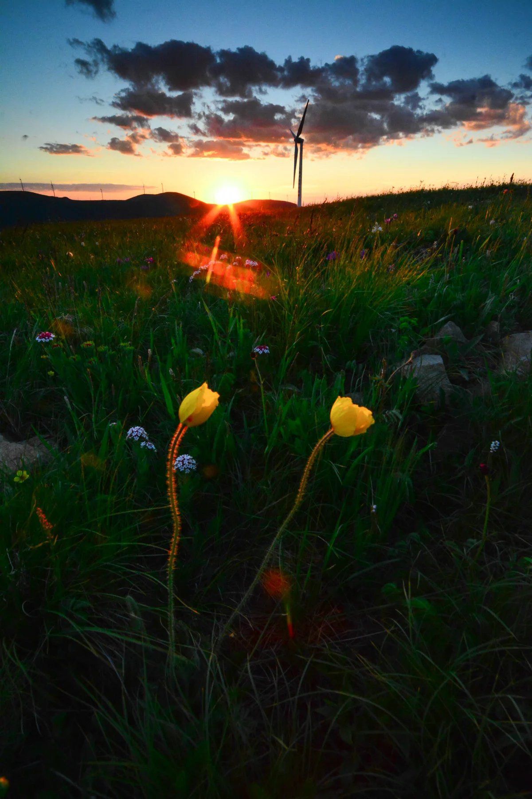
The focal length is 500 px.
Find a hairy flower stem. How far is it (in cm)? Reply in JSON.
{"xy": [175, 522], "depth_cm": 64.3}
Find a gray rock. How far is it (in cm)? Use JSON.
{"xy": [429, 377], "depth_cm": 118.7}
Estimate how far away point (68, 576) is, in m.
0.788
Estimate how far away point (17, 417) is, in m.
1.161
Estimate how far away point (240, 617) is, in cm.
78.7
